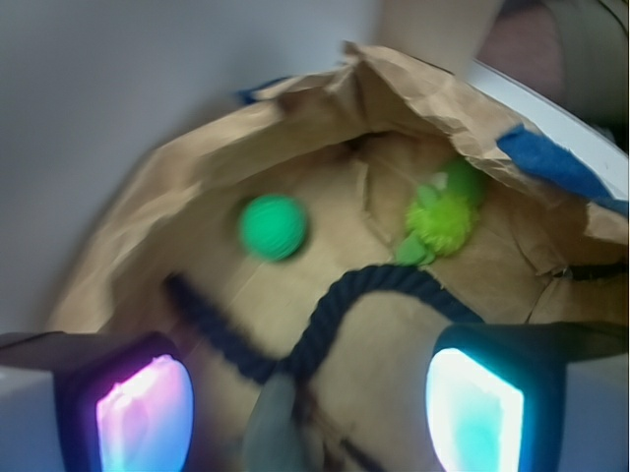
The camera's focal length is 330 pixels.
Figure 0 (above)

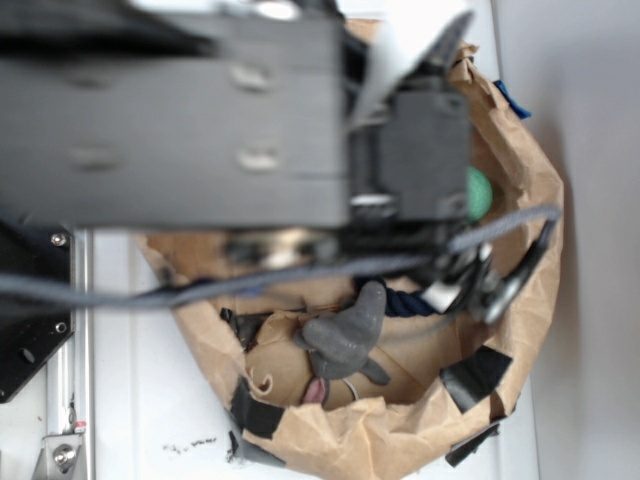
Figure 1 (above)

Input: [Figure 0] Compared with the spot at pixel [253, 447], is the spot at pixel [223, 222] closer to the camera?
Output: no
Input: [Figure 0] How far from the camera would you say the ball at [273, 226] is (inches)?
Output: about 7.5 inches
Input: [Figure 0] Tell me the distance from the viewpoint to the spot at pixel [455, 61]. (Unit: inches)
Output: about 8.8 inches
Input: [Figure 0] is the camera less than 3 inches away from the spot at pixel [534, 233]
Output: no
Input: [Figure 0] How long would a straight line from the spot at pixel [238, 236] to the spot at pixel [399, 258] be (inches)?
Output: about 4.0 inches
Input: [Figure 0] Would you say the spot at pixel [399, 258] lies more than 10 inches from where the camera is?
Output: no
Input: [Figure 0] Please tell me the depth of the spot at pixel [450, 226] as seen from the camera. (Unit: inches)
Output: about 7.0 inches
